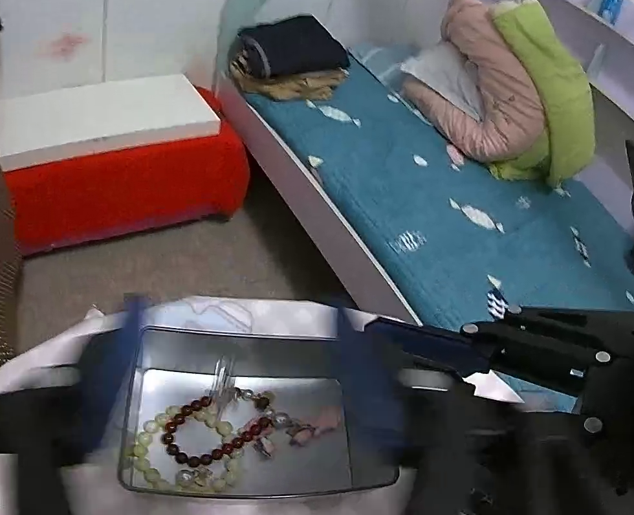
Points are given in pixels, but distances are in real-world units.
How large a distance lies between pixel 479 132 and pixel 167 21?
1016mm

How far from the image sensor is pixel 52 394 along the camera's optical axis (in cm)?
7.1

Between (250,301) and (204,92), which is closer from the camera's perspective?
(250,301)

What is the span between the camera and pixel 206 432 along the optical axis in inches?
9.31

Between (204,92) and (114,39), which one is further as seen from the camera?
(204,92)

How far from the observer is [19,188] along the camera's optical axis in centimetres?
74.5

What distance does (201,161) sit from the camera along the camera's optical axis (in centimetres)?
103.2

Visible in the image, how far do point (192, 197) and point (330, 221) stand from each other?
454 mm

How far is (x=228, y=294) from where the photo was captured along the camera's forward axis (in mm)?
1137

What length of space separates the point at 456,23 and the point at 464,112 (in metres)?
0.312

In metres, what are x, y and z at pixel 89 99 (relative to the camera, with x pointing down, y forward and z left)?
(-0.436, 0.919, 0.631)

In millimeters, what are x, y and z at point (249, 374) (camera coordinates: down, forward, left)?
(83, 269, 45)

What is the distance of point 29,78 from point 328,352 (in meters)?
1.153

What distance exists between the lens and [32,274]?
93.2 centimetres

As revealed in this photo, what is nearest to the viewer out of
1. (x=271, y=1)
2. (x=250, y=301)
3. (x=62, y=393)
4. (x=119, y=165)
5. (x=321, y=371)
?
(x=62, y=393)

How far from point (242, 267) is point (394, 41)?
3.775ft

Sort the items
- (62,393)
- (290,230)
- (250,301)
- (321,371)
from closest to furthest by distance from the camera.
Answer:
1. (62,393)
2. (321,371)
3. (250,301)
4. (290,230)

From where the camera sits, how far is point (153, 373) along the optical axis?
25.0cm

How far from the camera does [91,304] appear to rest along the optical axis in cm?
96.2

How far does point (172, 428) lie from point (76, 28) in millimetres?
1104

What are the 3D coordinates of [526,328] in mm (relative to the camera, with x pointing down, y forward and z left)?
(35, 163, -97)

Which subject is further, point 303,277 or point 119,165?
point 303,277

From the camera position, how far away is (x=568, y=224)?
1138mm
